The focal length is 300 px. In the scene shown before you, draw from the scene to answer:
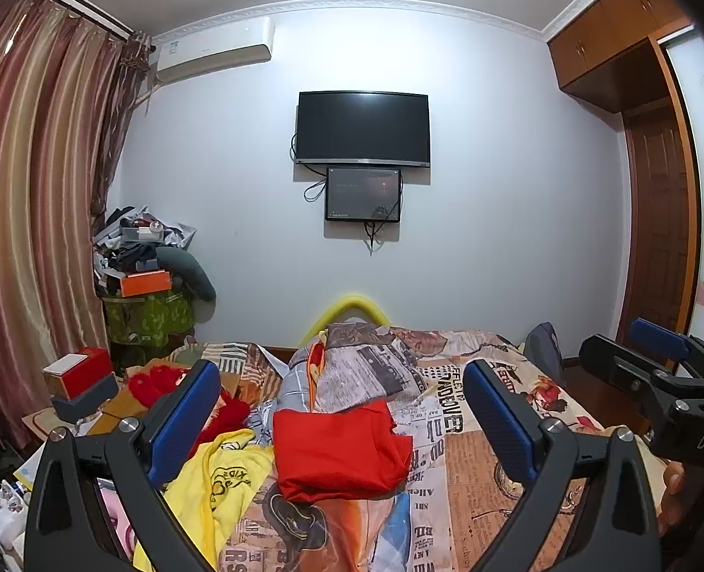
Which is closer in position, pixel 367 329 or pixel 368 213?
pixel 367 329

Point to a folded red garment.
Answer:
(338,450)

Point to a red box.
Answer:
[81, 378]

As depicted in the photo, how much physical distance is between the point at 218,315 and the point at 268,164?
0.958 metres

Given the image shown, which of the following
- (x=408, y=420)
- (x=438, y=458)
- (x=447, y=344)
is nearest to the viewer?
(x=438, y=458)

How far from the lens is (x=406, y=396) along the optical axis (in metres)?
0.718

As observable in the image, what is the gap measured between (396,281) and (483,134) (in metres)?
1.026

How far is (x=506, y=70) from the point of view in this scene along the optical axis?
4.364 ft

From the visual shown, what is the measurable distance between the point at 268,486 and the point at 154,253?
1.326 m

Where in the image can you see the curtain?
[29, 210]

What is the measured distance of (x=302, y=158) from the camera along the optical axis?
56.31 inches

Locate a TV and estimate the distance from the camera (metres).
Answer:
(365, 128), 1.389 metres

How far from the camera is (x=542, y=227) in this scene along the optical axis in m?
1.540

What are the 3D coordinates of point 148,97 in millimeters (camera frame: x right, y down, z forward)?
(-1438, -1337, 1386)

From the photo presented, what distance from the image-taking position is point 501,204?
1521mm

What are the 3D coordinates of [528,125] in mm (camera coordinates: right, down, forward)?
(1127, -996, 1411)

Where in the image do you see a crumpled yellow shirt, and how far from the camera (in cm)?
(218,474), 37.9 cm

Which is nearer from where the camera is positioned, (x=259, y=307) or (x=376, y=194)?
(x=376, y=194)

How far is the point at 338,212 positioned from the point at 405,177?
0.421m

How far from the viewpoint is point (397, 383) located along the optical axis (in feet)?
2.412

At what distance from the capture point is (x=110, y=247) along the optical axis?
1.249m

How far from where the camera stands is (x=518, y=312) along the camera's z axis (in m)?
1.649
